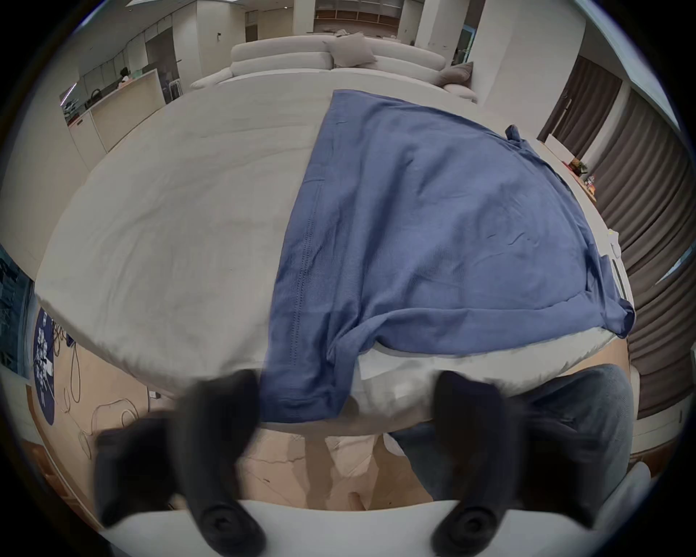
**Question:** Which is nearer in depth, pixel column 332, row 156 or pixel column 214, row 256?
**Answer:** pixel column 214, row 256

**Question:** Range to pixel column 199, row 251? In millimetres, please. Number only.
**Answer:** 145

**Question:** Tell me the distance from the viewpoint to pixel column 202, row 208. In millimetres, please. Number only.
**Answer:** 158

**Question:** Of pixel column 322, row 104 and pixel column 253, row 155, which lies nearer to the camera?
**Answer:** pixel column 253, row 155

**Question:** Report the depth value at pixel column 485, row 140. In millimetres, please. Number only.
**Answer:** 318

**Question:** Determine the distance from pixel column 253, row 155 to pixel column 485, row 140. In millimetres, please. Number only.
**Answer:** 461

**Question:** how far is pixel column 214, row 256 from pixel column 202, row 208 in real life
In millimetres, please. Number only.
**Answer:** 58

